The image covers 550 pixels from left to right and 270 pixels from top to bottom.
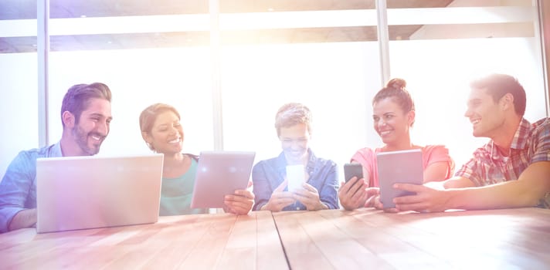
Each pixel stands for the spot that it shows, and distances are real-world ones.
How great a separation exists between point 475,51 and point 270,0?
2.15 m

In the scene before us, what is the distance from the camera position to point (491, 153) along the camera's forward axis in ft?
7.80

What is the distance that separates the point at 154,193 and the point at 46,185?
40 centimetres

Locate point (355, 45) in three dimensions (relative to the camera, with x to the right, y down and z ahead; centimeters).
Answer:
(78, -87, 390)

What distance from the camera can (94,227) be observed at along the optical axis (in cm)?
165

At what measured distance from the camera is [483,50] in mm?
4094

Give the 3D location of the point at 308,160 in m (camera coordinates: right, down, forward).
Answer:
(0.23, 0.18, 2.79)

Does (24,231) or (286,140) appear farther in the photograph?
(286,140)

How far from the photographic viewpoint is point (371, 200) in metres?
2.03

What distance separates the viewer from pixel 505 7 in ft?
13.4

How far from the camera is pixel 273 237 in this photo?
122cm

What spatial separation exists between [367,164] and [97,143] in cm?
189

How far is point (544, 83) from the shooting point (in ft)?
13.1

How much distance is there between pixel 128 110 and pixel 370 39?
2.39m

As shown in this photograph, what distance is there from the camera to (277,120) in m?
2.78

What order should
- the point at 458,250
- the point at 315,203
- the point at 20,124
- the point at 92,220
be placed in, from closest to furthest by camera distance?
the point at 458,250
the point at 92,220
the point at 315,203
the point at 20,124

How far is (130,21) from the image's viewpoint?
383 centimetres

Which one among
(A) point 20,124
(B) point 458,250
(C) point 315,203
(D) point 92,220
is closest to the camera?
(B) point 458,250

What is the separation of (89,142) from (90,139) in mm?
24

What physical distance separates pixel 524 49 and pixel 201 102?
10.8 feet

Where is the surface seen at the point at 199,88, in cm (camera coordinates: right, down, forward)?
(-70, -43, 371)

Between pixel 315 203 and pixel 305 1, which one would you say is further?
pixel 305 1

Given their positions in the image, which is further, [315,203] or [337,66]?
[337,66]
